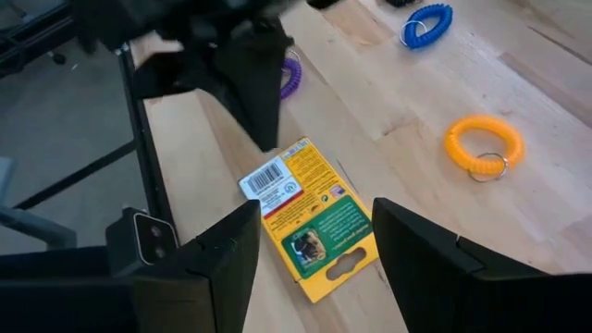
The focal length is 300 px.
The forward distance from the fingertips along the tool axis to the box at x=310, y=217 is 10.5 centimetres.
